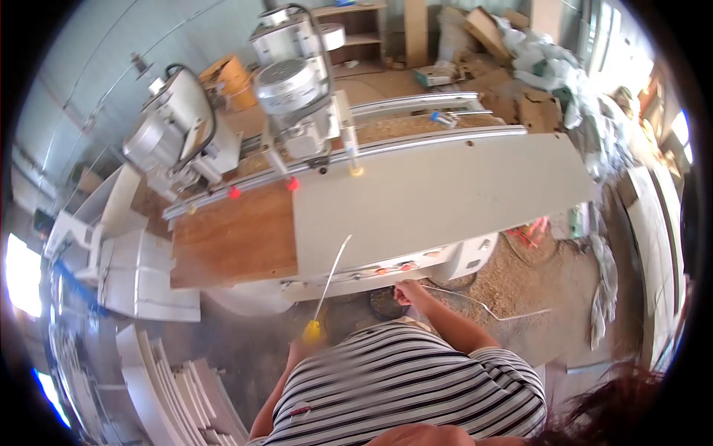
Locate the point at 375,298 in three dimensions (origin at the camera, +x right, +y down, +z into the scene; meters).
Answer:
(0.141, 0.449, 1.305)

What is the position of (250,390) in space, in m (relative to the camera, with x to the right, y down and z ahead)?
(-0.695, 1.157, 1.137)

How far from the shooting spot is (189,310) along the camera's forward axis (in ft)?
4.406

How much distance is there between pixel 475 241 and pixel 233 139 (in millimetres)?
1035

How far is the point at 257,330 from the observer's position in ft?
4.439

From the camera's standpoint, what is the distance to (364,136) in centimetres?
83.1

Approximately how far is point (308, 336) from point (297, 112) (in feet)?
1.648

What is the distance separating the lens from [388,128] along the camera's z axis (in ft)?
2.673

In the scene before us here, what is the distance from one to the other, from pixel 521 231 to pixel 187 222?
1991 mm

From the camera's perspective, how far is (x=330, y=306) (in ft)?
4.233

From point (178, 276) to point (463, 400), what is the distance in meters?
1.078

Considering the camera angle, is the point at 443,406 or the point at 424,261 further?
the point at 424,261

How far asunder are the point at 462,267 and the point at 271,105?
2.815ft

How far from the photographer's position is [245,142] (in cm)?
91.2

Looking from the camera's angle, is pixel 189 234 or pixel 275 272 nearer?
pixel 275 272

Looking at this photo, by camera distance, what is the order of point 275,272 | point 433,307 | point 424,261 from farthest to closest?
1. point 424,261
2. point 275,272
3. point 433,307

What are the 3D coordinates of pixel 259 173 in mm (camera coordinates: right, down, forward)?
(-311, -168, 716)

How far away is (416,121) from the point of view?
0.786m

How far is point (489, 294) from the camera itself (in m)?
1.214

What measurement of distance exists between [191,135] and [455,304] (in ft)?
5.046

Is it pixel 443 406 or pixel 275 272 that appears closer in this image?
pixel 443 406

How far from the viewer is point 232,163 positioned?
0.829 meters

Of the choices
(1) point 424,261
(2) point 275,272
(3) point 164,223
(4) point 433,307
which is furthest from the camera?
(3) point 164,223
